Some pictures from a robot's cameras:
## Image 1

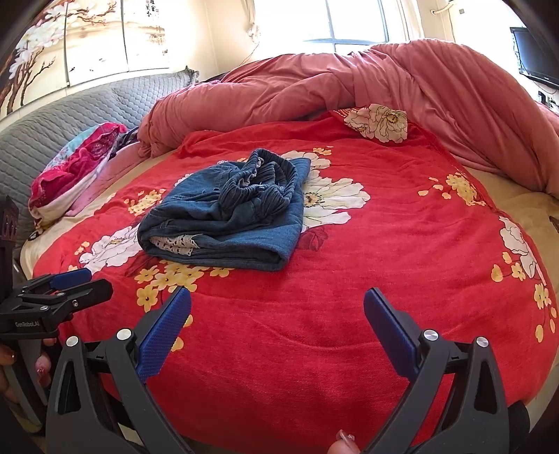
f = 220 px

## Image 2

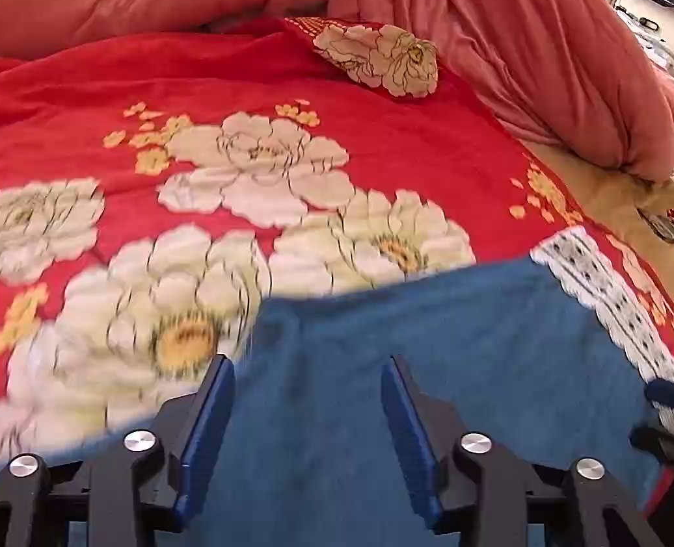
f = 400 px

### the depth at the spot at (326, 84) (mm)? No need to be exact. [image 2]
462 mm.

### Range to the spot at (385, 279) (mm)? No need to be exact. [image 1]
149 mm.

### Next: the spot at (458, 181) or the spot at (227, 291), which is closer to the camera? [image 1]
The spot at (227, 291).

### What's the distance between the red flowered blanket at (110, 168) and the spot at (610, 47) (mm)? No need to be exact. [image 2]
610 mm.

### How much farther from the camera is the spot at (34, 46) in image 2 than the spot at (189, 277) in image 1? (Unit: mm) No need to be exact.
144 mm.

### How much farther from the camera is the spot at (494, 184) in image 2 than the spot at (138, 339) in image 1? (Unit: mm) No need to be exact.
326 mm.

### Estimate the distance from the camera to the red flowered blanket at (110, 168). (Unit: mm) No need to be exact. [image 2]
279 mm.

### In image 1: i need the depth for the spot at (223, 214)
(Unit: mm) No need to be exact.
213 mm.

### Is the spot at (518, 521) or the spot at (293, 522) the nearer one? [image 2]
The spot at (518, 521).

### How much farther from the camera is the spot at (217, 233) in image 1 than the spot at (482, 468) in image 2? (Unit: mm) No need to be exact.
138 mm.

